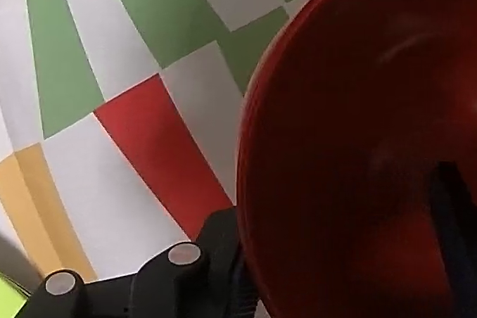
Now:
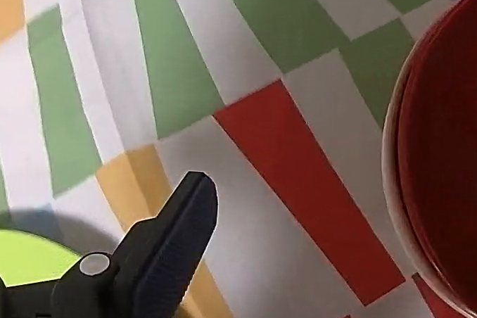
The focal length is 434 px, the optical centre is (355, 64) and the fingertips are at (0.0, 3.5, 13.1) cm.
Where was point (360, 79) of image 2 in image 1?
[238, 73]
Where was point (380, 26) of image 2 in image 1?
[261, 15]
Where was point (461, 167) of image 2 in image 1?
[346, 169]
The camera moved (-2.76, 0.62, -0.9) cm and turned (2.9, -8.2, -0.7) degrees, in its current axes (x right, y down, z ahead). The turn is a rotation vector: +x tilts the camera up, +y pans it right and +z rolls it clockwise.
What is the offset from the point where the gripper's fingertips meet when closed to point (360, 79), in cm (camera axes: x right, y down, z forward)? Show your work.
Same point in image 1: (238, 73)
Lens distortion: small
Without the rotation = (238, 73) rotated by (-2.9, 8.2, 0.7) degrees = (302, 93)
Parallax in x = 302 - 360 = -58 px
Pixels from centre = 302 - 355 = -53 px
Depth = (focal length × move right - pixels from centre × move ahead) / parallax = (434 × (-2.76) - (-53) × (-0.9)) / (-58) = (-1197.84 - 47.7) / (-58) = -1245.54 / (-58) = 21.5 cm
Right of the camera = (x - centre x) × depth / focal length = (360 - 355) × 21.5 / 434 = 0.2 cm
Down from the camera = (y - centre y) × depth / focal length = (79 - 64) × 21.5 / 434 = 0.7 cm
Offset = (right, down, depth) - fingertips = (0.2, 0.7, 21.5) - (0.0, 3.5, 13.1) = (0.2, -2.8, 8.4) cm
If I closed now, would that point be between the fingertips? no
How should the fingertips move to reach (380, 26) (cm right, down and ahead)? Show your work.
Same point in image 1: (261, 15)
Lens distortion: small
Without the rotation = (261, 15) rotated by (-2.9, 8.2, 0.7) degrees = (325, 37)
Parallax in x = 325 - 380 = -55 px
Pixels from centre = 325 - 355 = -30 px
Depth = (focal length × move right - pixels from centre × move ahead) / parallax = (434 × (-2.76) - (-30) × (-0.9)) / (-55) = (-1197.84 - 27) / (-55) = -1224.84 / (-55) = 22.3 cm
Right of the camera = (x - centre x) × depth / focal length = (380 - 355) × 22.3 / 434 = 1.3 cm
Down from the camera = (y - centre y) × depth / focal length = (26 - 64) × 22.3 / 434 = -2.0 cm
Offset = (right, down, depth) - fingertips = (1.3, -2.0, 22.3) - (0.0, 3.5, 13.1) = (1.3, -5.5, 9.2) cm
If I closed now, would that point be between the fingertips? no
